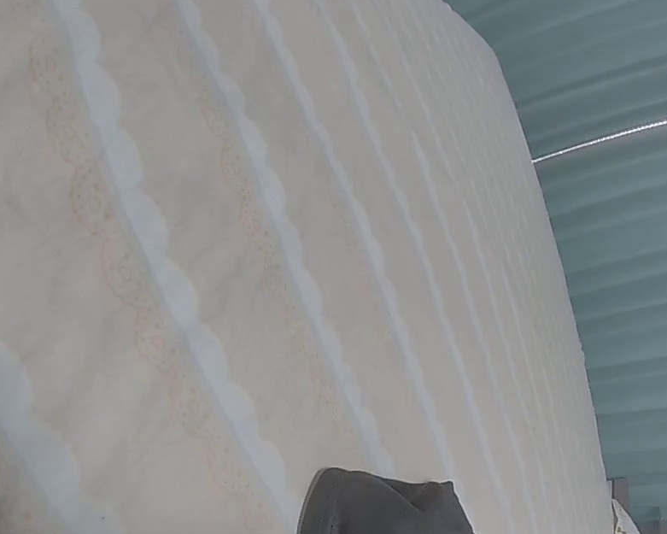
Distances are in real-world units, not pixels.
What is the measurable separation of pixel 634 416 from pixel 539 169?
1.000 meters

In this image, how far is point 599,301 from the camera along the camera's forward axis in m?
1.432

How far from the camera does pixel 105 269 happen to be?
0.511 ft

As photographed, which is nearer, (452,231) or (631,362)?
(452,231)

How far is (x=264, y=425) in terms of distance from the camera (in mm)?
188

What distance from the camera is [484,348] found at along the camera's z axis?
0.437m

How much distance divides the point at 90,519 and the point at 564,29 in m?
1.716

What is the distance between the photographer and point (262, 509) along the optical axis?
17.0 cm

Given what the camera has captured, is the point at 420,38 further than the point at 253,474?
Yes

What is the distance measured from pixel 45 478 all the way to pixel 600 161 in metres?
1.631

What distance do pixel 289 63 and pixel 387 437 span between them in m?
0.250

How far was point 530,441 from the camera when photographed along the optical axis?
50.1 centimetres

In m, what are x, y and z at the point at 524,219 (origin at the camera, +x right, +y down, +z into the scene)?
(0.366, -0.107, 0.836)

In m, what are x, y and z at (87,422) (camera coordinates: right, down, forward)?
(-0.082, 0.046, 0.130)

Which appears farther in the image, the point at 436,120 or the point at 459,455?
the point at 436,120

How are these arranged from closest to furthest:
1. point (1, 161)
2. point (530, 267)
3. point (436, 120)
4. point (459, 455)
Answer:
1. point (1, 161)
2. point (459, 455)
3. point (436, 120)
4. point (530, 267)

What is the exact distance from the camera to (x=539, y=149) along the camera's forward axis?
4.790 ft

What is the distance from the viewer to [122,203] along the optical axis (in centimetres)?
17.0

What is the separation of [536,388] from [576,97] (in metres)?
1.191

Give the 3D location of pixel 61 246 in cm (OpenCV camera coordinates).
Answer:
(-9.4, -1.2, 14.5)

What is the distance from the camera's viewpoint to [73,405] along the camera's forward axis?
129mm

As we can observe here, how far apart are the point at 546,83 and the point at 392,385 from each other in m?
1.488

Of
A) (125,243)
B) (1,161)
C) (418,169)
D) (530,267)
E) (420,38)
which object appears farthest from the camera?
(530,267)
